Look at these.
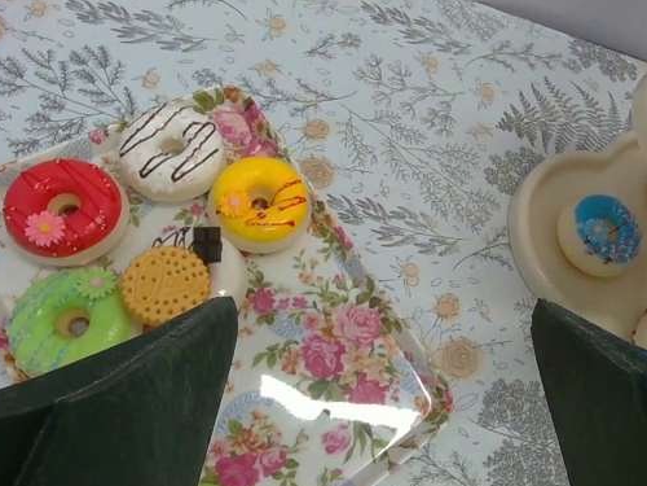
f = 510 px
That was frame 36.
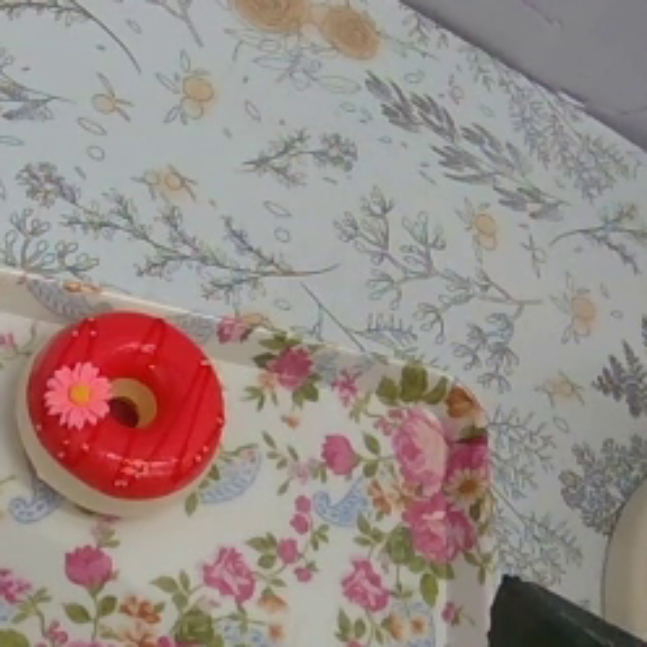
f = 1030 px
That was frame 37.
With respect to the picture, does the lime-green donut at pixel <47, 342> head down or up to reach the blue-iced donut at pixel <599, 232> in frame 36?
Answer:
up
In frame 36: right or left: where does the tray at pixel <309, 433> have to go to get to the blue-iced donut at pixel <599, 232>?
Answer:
right
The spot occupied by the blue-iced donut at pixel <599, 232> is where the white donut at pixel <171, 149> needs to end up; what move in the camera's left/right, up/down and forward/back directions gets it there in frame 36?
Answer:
right 310 mm / down 53 mm / forward 58 mm
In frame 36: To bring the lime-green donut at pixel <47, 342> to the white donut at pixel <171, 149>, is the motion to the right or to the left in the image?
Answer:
right
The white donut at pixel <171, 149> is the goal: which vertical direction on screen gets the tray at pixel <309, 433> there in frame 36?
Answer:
up
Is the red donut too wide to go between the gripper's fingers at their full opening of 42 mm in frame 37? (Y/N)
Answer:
Y
